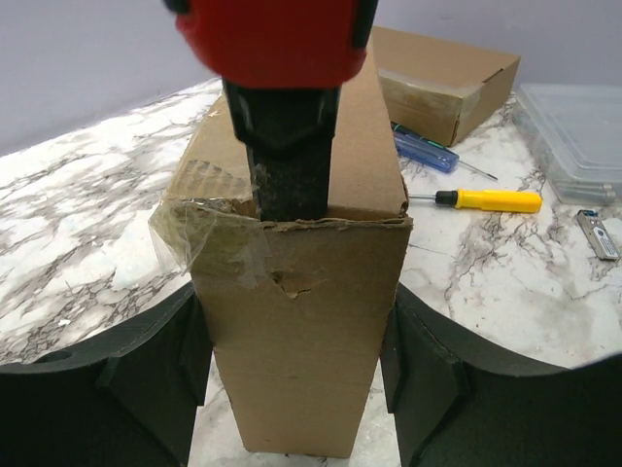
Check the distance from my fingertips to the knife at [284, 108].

roughly 91 mm

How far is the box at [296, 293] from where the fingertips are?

roughly 40 mm

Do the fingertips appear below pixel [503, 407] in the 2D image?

no

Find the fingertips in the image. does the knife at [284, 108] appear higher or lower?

higher

